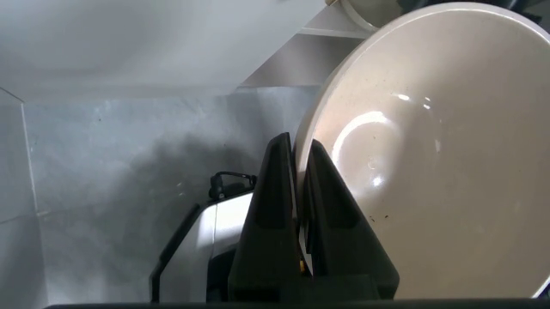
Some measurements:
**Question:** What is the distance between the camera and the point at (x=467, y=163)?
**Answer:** approximately 15.8 cm

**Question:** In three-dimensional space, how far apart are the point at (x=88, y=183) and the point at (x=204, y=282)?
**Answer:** approximately 37.3 cm

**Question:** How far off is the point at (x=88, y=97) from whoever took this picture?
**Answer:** approximately 54.6 cm

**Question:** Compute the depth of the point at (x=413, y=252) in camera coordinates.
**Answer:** approximately 15.8 cm

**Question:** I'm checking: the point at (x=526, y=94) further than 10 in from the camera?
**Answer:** no

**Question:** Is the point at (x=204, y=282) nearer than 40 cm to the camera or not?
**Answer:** no

